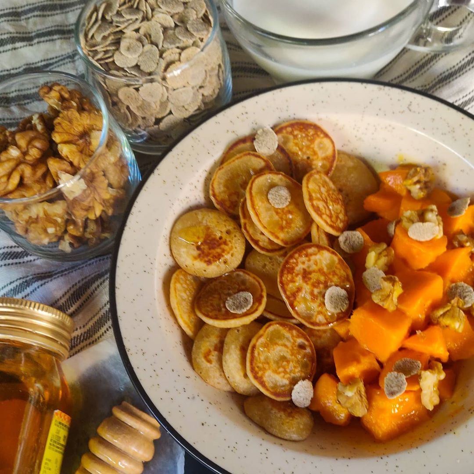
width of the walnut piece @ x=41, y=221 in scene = 22 mm
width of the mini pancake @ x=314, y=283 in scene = 36 mm
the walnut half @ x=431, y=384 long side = 23 mm
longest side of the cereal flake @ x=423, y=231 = 15 mm
